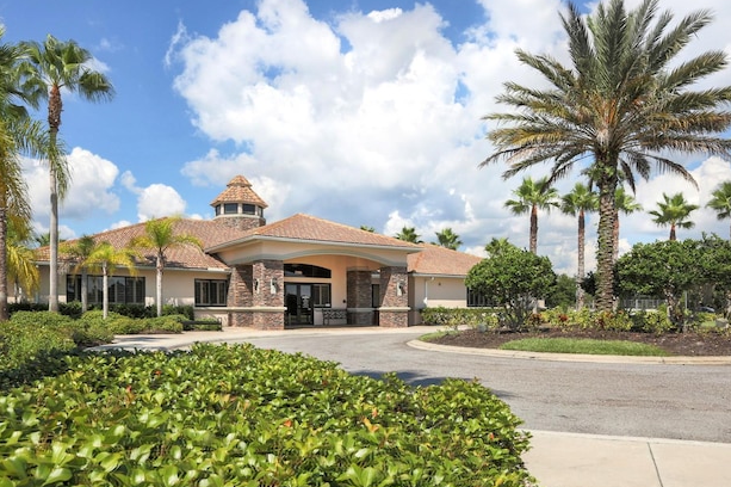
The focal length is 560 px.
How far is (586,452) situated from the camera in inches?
235

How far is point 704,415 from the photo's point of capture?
8.17 m

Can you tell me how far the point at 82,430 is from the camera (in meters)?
2.53

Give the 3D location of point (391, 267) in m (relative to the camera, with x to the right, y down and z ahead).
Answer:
(1.48, 1.39, 31.53)

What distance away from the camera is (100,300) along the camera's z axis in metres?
27.5

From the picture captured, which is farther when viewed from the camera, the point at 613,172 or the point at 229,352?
the point at 613,172

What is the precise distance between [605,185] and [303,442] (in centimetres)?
1970

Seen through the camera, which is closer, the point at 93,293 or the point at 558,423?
the point at 558,423

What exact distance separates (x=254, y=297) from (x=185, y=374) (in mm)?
23999

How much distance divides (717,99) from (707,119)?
78 cm

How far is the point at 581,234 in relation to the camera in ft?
143

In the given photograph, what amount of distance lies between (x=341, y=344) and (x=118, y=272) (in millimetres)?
13743

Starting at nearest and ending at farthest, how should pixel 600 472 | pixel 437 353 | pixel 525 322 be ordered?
pixel 600 472
pixel 437 353
pixel 525 322

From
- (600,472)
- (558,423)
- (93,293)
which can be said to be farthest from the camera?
(93,293)

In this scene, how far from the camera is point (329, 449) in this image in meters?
2.51

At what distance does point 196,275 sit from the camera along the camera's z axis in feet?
97.5

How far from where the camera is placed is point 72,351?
6.38 m

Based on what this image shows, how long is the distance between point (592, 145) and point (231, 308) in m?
19.8

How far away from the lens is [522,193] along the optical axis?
42464mm

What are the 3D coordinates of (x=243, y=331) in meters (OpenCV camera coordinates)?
(-5.94, 4.28, 27.05)

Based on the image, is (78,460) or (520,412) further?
(520,412)

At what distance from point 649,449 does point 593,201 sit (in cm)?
3976

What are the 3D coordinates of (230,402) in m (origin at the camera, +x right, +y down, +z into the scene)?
(-0.89, 1.05, 3.65)
